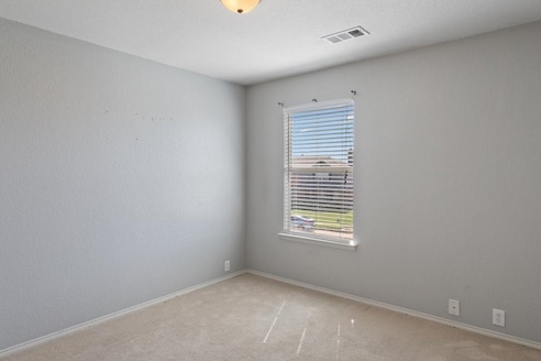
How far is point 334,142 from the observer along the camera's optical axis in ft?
12.7

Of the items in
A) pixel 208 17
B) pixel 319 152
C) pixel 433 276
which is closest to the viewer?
pixel 208 17

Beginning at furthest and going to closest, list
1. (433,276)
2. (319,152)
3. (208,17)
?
1. (319,152)
2. (433,276)
3. (208,17)

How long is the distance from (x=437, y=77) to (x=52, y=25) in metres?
3.25

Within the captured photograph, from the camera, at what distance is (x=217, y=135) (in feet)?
14.1

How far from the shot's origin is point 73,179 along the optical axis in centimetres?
304

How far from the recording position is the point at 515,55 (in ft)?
8.89

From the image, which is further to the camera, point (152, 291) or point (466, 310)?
point (152, 291)

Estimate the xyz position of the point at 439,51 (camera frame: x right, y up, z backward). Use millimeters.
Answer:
(1506, 1154, -3096)

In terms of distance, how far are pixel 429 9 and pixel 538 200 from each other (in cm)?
164

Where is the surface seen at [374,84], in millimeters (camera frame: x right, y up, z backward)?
(1048, 972, -3505)

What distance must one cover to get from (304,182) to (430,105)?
1.64 m

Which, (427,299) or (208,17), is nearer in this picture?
(208,17)

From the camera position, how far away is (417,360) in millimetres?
2503

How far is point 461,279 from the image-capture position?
9.86ft

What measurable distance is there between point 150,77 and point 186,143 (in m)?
0.79

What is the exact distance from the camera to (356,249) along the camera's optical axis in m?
3.66

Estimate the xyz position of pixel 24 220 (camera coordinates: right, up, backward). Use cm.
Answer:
(-193, -31, -275)

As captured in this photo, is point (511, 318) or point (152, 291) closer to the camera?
point (511, 318)

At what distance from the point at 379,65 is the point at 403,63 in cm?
23

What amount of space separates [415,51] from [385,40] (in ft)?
1.31

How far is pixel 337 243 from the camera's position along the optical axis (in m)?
3.79

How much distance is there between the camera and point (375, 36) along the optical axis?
117 inches
